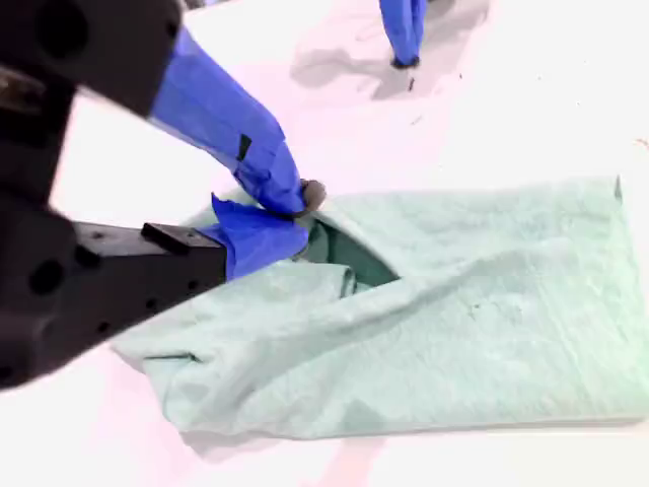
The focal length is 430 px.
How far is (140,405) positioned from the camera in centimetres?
21.2

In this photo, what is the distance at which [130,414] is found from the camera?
21.2cm

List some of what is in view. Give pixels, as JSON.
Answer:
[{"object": "shirt", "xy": [456, 325]}]

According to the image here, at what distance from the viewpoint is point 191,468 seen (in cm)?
18.6

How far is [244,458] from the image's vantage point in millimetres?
180

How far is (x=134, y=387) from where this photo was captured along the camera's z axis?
0.219m

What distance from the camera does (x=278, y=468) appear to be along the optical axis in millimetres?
173

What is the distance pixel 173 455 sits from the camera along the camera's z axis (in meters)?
0.192
